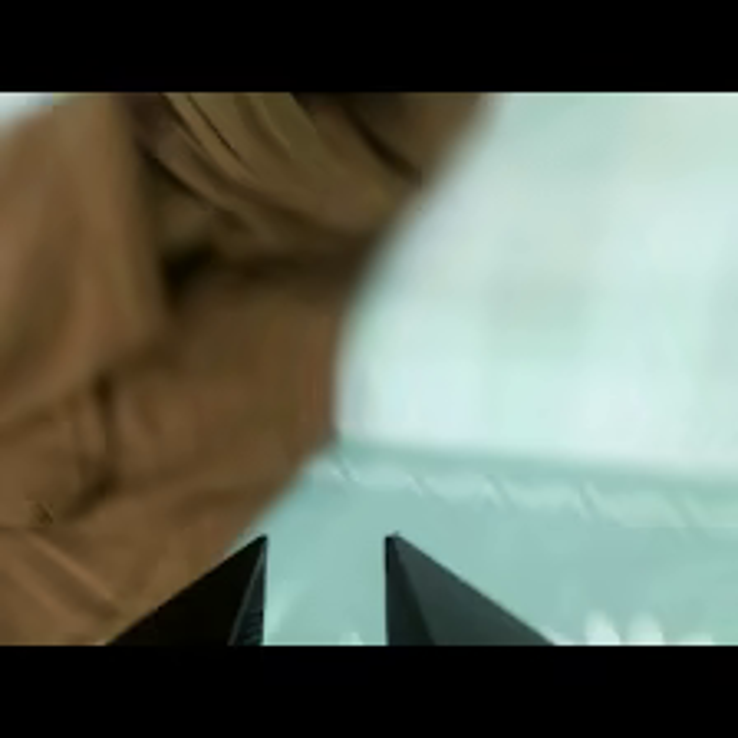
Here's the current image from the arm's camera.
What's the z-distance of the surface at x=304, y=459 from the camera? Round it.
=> Depth: 14 inches.
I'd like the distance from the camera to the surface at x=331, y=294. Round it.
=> That's 13 inches.
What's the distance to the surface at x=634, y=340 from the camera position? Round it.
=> I'd say 12 inches.
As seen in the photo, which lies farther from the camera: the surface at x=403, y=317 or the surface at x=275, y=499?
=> The surface at x=275, y=499 sits farther back.
